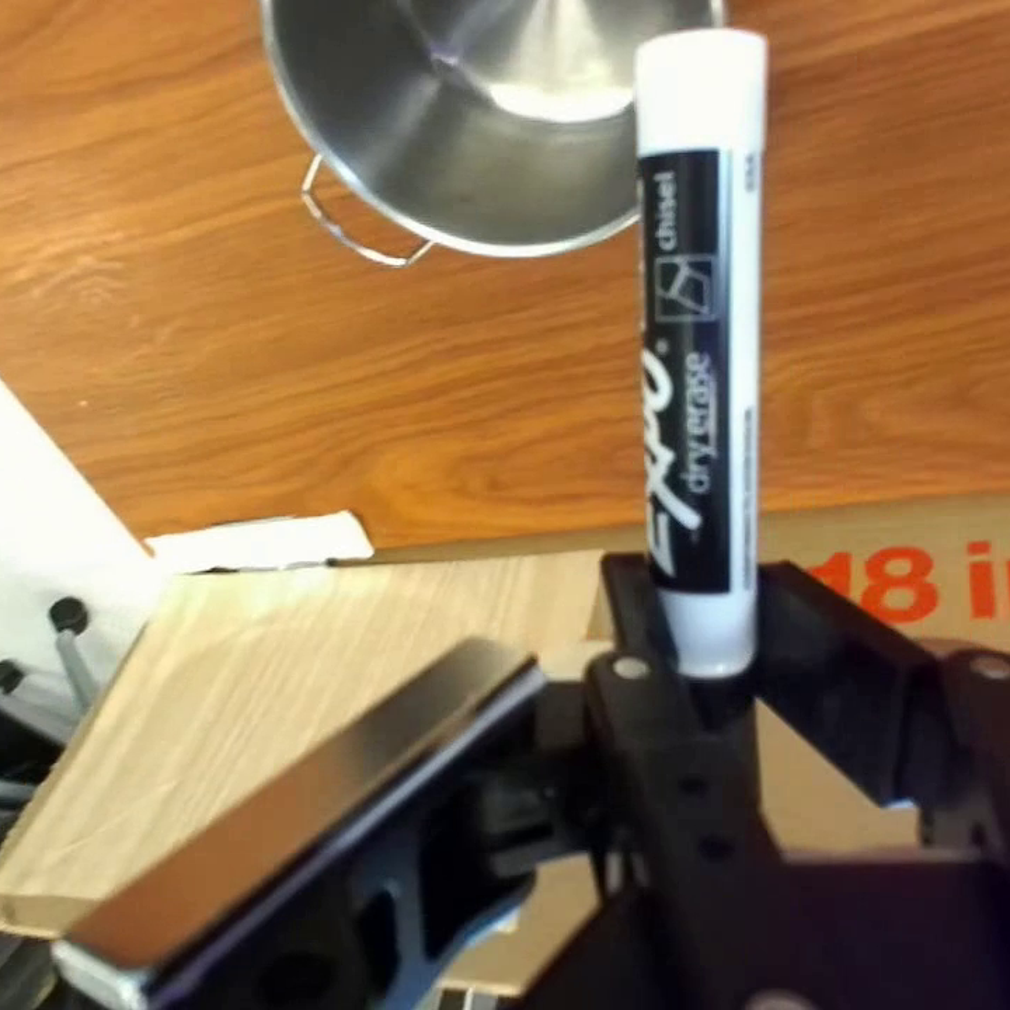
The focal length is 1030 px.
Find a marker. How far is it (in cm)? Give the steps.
Pixel: (704, 351)
Endpoints: (641, 355), (761, 355)
Apparent size = 761 - 641 = 120 px
True size ≈ 1.6 cm
Distance = focal length * true size / apparent size = 1030 * 1.6 / 120 = 13.7 cm
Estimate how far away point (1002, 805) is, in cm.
9.2
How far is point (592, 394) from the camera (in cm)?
36.0
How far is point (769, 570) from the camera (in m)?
0.161
